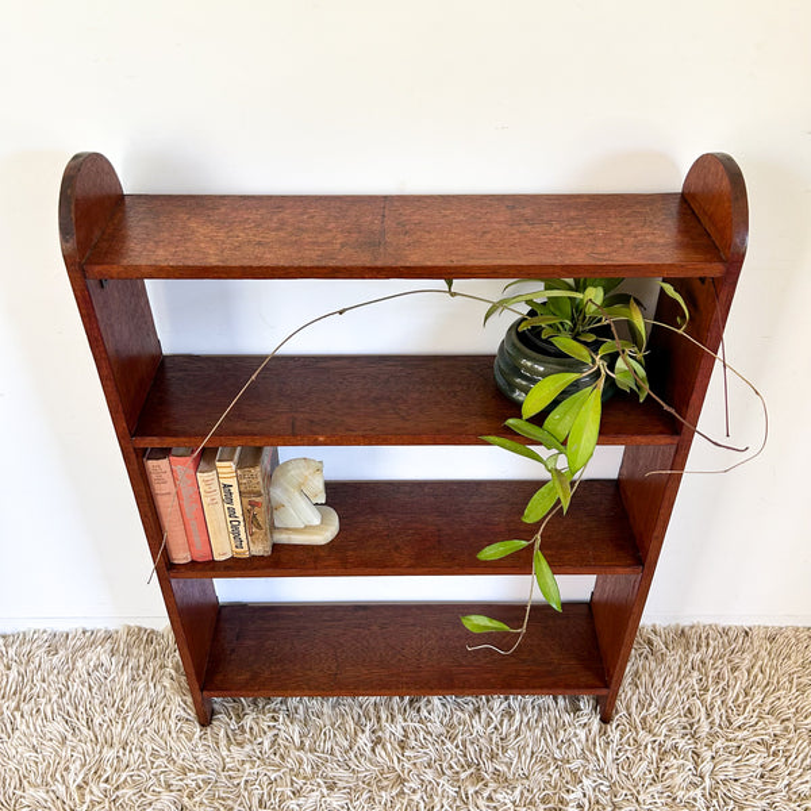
Query: What's the distance between the bookcase top shelf at [403, 235] and the dark wood bookshelf at [400, 418]? Use a full sentence.
Result: As the crow flies, the bookcase top shelf at [403, 235] to the dark wood bookshelf at [400, 418] is 0.24 metres.
Query: Would you mind estimating how wide the dark wood bookshelf at [400, 418] is? Use a full sentence.
Result: Measured across, the dark wood bookshelf at [400, 418] comes to 0.77 metres.
Query: Quick question, how long is the dark ceramic planter at [537, 366]? Use a full sentence.
Result: The longest visible dimension of the dark ceramic planter at [537, 366] is 0.15 metres.
